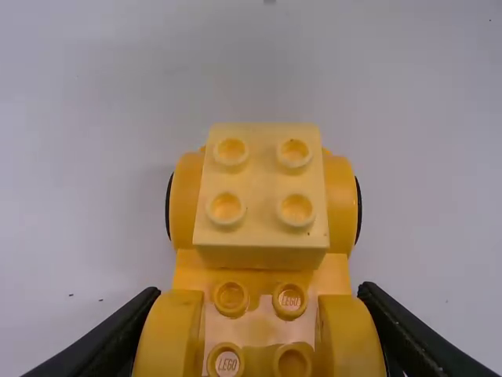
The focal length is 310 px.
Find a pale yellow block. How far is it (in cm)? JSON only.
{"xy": [259, 180], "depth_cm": 8.0}
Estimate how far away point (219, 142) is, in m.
0.08
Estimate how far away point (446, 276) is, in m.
0.11
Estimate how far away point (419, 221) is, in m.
0.12
